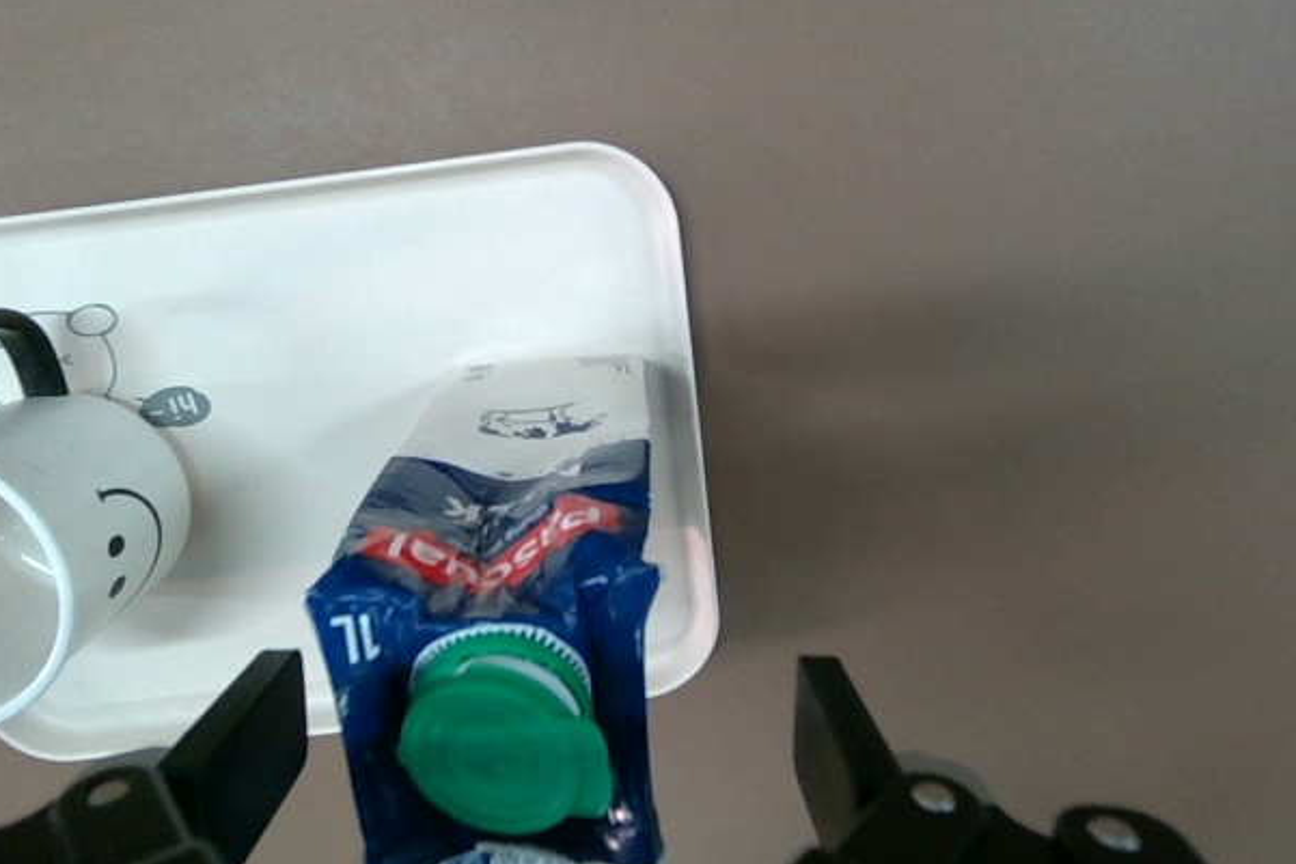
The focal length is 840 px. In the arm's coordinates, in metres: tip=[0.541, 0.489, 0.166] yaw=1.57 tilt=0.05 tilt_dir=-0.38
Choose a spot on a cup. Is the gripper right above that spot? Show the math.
Cup: pixel (48, 539)
Where the gripper would land: (558, 677)
Offset right in the image: about -0.154 m
Offset up in the image: about 0.000 m
Image right, in the arm's axes = (cos(yaw), sin(yaw)) = (cos(1.57), sin(1.57)) = (0.001, 1.000)
Image up, in the arm's axes = (-sin(yaw), cos(yaw)) = (-1.000, 0.001)
Move = offset right * image right + offset up * image up = -0.154 * (0.001, 1.000) + 0.000 * (-1.000, 0.001) = (0.000, -0.154) m
Goal = tip + move = (0.541, 0.489) + (0.000, -0.154) = (0.541, 0.335) m
Distance to move = sqrt(0.000^2 + (-0.154)^2) = 0.154 m
Lined up (within 0.02 m)? 0.154 >= 0.02, so no
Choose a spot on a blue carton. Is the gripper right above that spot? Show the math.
Blue carton: pixel (484, 576)
Where the gripper would land: (558, 677)
Offset right in the image: about -0.013 m
Offset up in the image: about 0.025 m
Image right, in the arm's axes = (cos(yaw), sin(yaw)) = (cos(1.57), sin(1.57)) = (0.001, 1.000)
Image up, in the arm's axes = (-sin(yaw), cos(yaw)) = (-1.000, 0.001)
Move = offset right * image right + offset up * image up = -0.013 * (0.001, 1.000) + 0.025 * (-1.000, 0.001) = (-0.025, -0.013) m
Goal = tip + move = (0.541, 0.489) + (-0.025, -0.013) = (0.516, 0.476) m
Distance to move = sqrt((-0.025)^2 + (-0.013)^2) = 0.028 m
Lined up (within 0.02 m)? 0.028 >= 0.02, so no
